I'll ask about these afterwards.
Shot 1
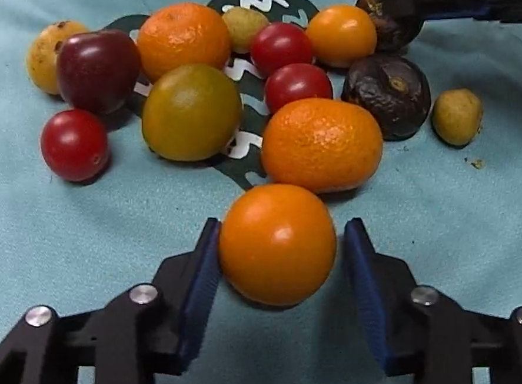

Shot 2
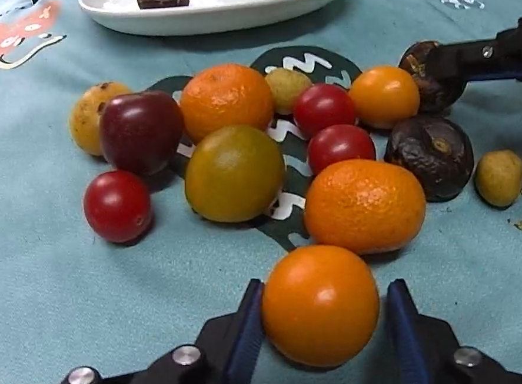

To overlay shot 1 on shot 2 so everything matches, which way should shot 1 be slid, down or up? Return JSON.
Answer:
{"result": "down"}
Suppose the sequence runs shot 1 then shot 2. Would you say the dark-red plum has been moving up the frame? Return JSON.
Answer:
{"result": "no"}
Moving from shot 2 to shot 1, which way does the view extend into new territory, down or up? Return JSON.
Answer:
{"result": "down"}
